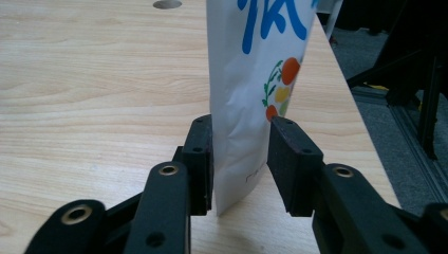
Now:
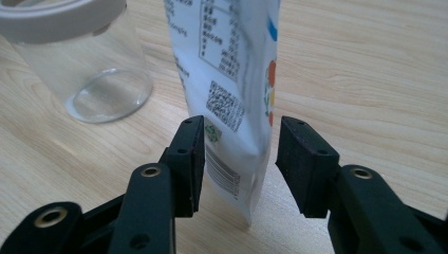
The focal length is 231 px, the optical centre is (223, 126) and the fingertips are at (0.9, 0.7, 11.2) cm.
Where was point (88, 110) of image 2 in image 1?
out of view
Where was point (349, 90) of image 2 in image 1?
[186, 91]
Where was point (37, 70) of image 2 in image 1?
out of view
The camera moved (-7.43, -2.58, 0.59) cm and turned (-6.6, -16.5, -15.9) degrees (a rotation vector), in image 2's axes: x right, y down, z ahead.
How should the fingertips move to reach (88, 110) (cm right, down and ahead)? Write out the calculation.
In image 1: out of view, so can't triangulate
Depth by eye ≈ 17.7 cm
Right of the camera ≈ -10.5 cm
Down from the camera ≈ -1.3 cm
Offset = (right, down, depth) − fingertips = (-10.5, -1.3, 17.7) − (0.9, 0.7, 11.2) = (-11.4, -2.0, 6.5) cm
Is that point where the fingertips would close? no
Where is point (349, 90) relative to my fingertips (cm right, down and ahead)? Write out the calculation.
In image 1: (186, 91)
Lens distortion: small
Without the rotation = (186, 91) rotated by (6.6, 16.5, 15.9) degrees = (267, 63)
Disparity in x = 267 − 349 = -82 px
Pixels from centre = 267 − 223 = 44 px
Depth = (focal length × move right − pixels from centre × move ahead) ÷ disparity = (231 × (-7.43) − 44 × 0.59) ÷ (-82) = (-1716.33 − 25.96) ÷ (-82) = -1742.29 ÷ (-82) = 21.2 cm
Right of the camera = (x − centre x) × depth ÷ focal length = (349 − 223) × 21.2 ÷ 231 = 11.6 cm
Down from the camera = (y − centre y) × depth ÷ focal length = (90 − 126) × 21.2 ÷ 231 = -3.3 cm
Offset = (right, down, depth) − fingertips = (11.6, -3.3, 21.2) − (0.9, 0.7, 11.2) = (10.7, -4.0, 10.0) cm
Is that point where the fingertips would close? no
